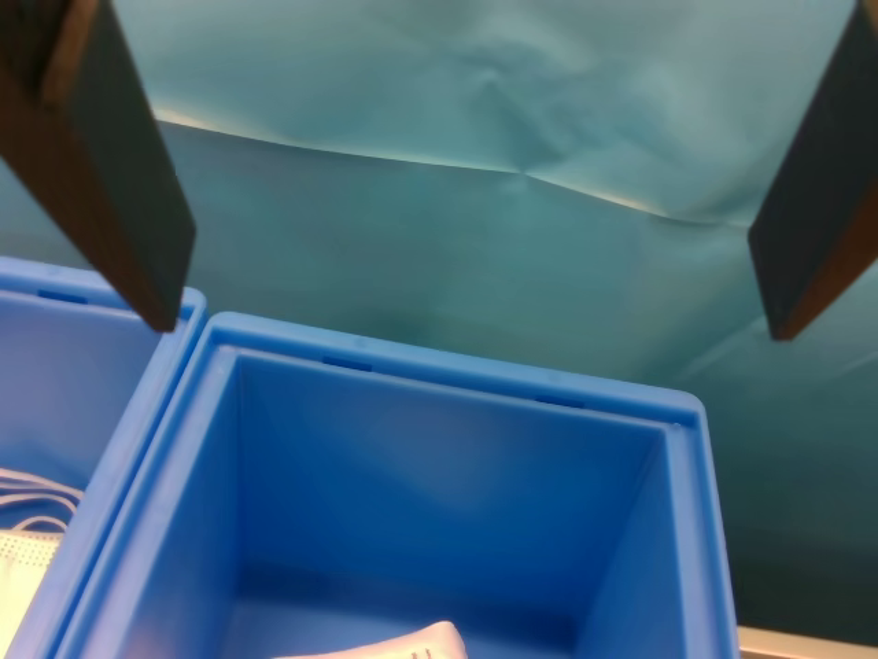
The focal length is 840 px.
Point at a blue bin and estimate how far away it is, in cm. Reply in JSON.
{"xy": [339, 490], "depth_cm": 29.6}
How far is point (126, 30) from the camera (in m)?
0.348
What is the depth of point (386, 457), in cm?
28.1
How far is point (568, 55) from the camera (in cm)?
34.1
